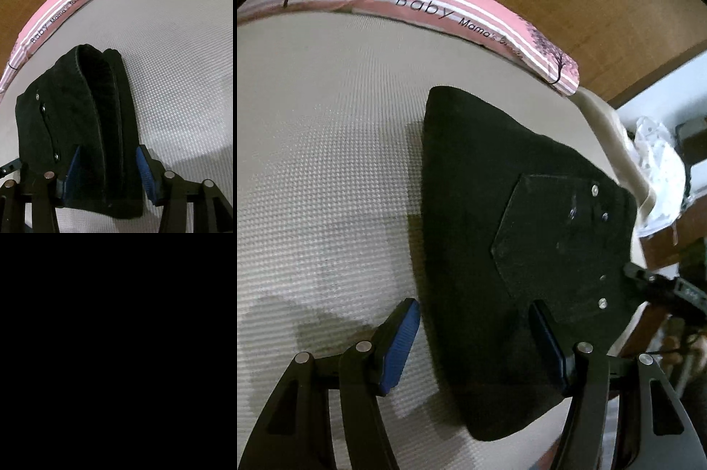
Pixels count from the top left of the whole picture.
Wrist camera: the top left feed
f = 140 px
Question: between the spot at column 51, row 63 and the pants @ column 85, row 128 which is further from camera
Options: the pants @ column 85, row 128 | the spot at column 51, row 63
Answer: the spot at column 51, row 63

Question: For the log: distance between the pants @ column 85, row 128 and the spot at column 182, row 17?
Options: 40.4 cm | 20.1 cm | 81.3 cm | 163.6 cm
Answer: 20.1 cm

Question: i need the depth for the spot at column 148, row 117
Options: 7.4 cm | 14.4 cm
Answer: 14.4 cm

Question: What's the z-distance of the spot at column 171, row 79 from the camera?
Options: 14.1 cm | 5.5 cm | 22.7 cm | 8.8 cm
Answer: 14.1 cm

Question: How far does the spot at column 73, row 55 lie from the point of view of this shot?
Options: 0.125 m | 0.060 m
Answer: 0.125 m

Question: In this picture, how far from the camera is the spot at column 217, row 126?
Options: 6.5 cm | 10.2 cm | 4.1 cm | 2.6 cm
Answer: 10.2 cm

